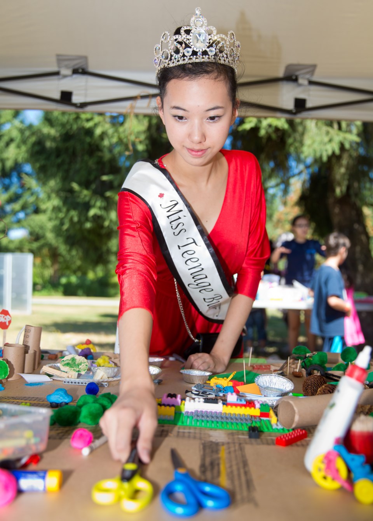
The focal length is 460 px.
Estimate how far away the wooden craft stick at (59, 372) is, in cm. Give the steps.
Endpoints: (41, 368), (77, 376)
Physical size ~ 10.9 cm
Apparent size = sqrt((77 - 41)**2 + (376 - 368)**2) = 37 px
Distance = focal length * physical size / apparent size = 460 * 10.9 / 37 = 135.5 cm
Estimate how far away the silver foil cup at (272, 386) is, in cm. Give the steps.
Endpoints: (255, 383), (293, 383)
Physical size ~ 10.1 cm
Apparent size = 293 - 255 = 38 px
Distance = focal length * physical size / apparent size = 460 * 10.1 / 38 = 122.3 cm
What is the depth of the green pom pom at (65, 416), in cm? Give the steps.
Endpoints: (53, 415), (79, 415)
Physical size ~ 5.4 cm
Apparent size = 79 - 53 = 26 px
Distance = focal length * physical size / apparent size = 460 * 5.4 / 26 = 95.5 cm
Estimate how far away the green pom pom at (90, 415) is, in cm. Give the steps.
Endpoints: (80, 413), (103, 413)
Physical size ~ 4.7 cm
Apparent size = 103 - 80 = 23 px
Distance = focal length * physical size / apparent size = 460 * 4.7 / 23 = 94.0 cm
